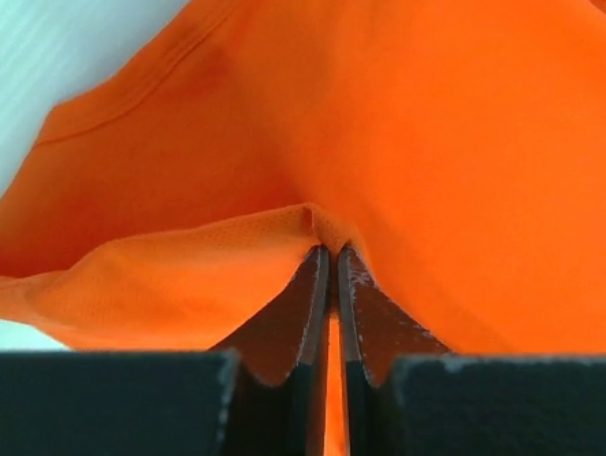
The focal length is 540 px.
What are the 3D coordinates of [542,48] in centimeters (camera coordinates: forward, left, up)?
(25.9, -12.0, 9.0)

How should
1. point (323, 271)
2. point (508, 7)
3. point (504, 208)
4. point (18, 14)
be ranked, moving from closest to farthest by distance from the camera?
point (323, 271) → point (18, 14) → point (508, 7) → point (504, 208)

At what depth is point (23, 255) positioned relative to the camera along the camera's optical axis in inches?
9.27

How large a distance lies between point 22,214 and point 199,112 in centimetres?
8.4

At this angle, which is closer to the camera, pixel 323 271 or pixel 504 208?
pixel 323 271

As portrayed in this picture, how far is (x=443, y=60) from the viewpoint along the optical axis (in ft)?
0.83

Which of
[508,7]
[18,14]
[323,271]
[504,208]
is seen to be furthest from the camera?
[504,208]

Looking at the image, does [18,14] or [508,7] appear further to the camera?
[508,7]

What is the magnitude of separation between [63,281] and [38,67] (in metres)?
0.09

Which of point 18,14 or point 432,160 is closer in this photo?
point 18,14

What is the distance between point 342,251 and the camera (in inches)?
5.56

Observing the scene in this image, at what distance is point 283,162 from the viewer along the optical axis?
0.25 m

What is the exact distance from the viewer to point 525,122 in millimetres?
275

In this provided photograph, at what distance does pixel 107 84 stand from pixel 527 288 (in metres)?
0.25

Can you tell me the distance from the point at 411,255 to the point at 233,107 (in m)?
0.12

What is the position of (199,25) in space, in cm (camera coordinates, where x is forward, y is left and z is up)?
(22.2, 4.4, 8.4)

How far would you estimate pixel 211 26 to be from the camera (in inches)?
8.83

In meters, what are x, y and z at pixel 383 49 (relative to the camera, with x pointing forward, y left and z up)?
(0.240, -0.036, 0.081)

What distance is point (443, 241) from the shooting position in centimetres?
28.7

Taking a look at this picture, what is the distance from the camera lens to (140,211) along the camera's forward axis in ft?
0.80

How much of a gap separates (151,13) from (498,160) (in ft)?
0.60

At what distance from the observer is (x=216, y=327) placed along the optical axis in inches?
8.76
